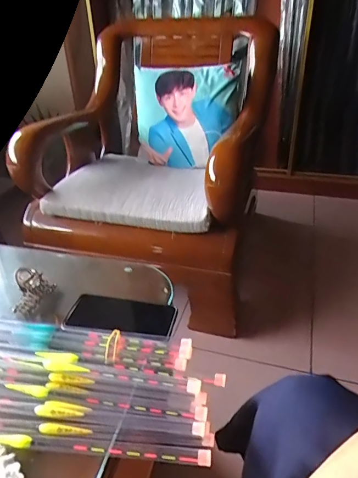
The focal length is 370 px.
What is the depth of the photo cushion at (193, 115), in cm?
135.4
